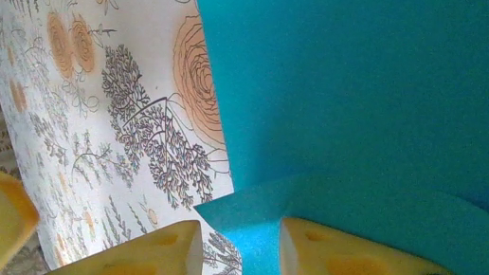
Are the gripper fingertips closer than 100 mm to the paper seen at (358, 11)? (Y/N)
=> Y.
